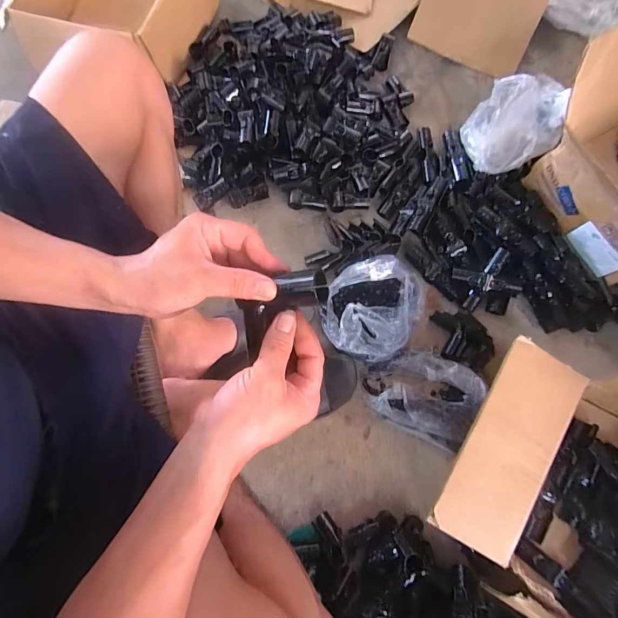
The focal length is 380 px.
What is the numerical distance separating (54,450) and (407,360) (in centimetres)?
54.9

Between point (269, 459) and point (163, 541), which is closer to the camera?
point (163, 541)

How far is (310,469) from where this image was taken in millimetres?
674

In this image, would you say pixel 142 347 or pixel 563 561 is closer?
pixel 142 347

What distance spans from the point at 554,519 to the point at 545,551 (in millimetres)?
52

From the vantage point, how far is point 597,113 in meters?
0.731

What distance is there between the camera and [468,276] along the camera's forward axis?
713mm

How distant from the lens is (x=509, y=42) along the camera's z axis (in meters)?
0.874

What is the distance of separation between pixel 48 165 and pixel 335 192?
1.642ft

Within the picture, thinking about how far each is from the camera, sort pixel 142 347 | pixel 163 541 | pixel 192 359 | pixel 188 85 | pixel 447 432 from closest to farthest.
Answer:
1. pixel 163 541
2. pixel 142 347
3. pixel 192 359
4. pixel 447 432
5. pixel 188 85

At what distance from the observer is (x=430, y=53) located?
0.891 metres

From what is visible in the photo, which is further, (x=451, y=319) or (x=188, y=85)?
(x=188, y=85)

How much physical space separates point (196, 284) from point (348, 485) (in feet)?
1.648

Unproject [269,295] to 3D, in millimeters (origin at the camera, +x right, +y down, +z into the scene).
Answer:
(-33, -11, 322)

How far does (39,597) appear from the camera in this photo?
0.321 meters

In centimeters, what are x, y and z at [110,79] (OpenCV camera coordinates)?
(-22.8, -26.5, 43.6)

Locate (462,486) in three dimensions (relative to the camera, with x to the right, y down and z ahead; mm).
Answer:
(219, 253, 539)

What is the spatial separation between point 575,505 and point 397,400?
31.5cm

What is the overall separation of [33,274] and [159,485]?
204 millimetres

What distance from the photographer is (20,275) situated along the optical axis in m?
0.320

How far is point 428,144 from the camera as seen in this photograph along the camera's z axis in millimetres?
822

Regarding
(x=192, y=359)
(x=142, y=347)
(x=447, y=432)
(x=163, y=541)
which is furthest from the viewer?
(x=447, y=432)

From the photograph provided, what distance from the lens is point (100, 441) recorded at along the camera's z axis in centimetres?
39.8
